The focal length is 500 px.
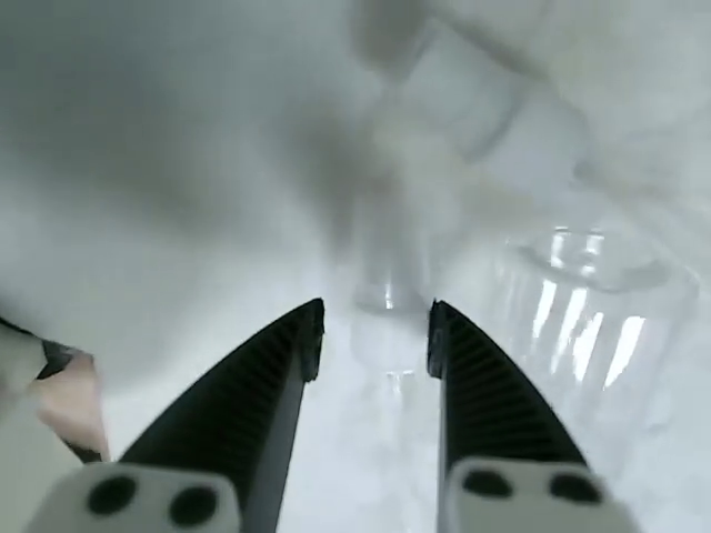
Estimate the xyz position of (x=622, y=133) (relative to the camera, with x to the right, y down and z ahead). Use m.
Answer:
(0.071, -0.037, 0.138)

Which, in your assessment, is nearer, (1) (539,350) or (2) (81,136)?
(2) (81,136)

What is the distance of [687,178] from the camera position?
14.6 cm

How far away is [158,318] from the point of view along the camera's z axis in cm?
16.1

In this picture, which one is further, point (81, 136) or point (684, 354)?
point (684, 354)

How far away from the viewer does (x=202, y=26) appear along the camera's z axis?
12.1 centimetres

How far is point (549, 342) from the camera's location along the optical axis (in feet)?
0.55

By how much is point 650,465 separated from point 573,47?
16.0 cm

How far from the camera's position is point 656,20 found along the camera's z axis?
0.414 ft

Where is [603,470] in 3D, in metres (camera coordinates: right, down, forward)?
(0.092, 0.078, 0.193)

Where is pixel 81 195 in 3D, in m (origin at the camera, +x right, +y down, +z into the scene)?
(-0.076, -0.019, 0.135)

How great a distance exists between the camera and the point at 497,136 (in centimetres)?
13.7

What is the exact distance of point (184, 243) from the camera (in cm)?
14.7

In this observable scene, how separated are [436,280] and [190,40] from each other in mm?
94

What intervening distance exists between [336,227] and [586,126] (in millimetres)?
75

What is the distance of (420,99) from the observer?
5.23 inches

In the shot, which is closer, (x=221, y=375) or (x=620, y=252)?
(x=221, y=375)

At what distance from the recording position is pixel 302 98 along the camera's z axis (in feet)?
0.42

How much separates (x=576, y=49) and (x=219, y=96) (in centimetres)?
9.1

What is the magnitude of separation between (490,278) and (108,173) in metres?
0.11
